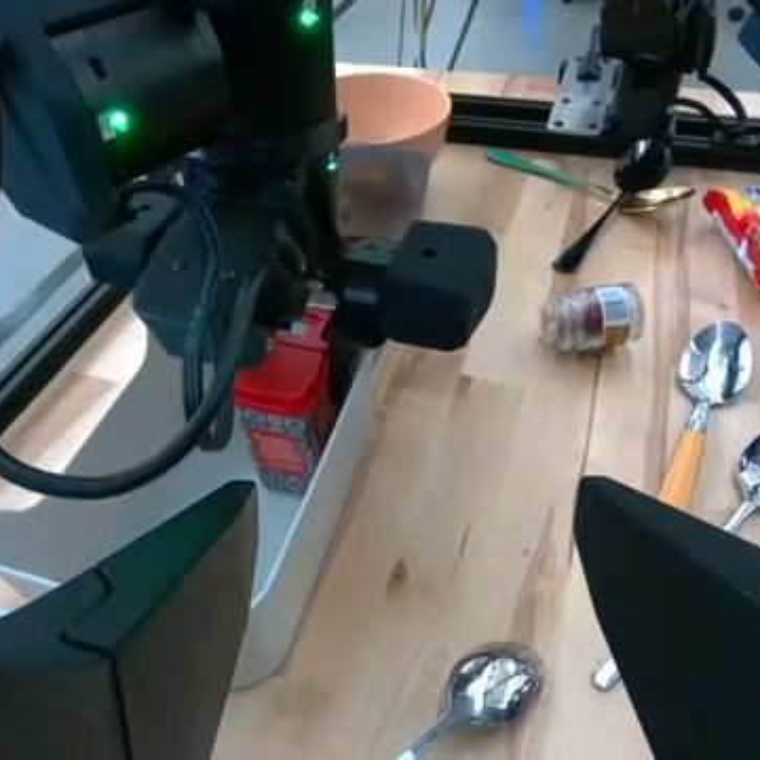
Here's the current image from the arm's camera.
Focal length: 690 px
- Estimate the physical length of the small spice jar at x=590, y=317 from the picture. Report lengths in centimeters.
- That's around 6.4 centimeters.
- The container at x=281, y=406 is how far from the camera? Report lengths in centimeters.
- Maybe 33.1 centimeters.
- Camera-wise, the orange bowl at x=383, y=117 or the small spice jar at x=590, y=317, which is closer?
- The small spice jar is nearer.
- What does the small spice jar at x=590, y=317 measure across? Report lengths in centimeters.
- Something like 4.0 centimeters.
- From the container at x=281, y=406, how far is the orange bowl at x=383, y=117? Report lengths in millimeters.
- Around 423 millimeters, point to point.
